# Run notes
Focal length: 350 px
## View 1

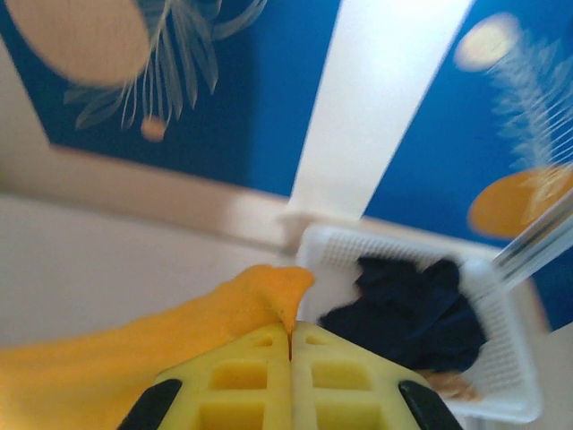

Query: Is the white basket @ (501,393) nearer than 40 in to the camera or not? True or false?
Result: True
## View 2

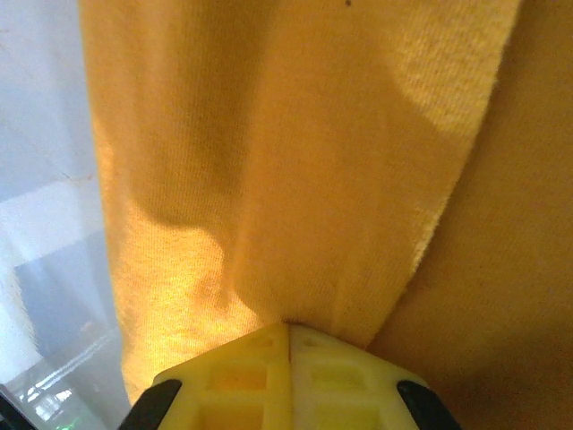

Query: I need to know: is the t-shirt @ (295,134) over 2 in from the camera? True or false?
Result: True
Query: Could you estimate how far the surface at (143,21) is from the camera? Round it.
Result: 3 in
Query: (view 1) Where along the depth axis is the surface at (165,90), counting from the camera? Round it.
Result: 19 in
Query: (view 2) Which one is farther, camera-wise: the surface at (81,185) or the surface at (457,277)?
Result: The surface at (81,185)
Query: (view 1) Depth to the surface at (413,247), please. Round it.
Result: 24 in
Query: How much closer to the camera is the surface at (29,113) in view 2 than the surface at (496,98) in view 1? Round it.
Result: 11 in
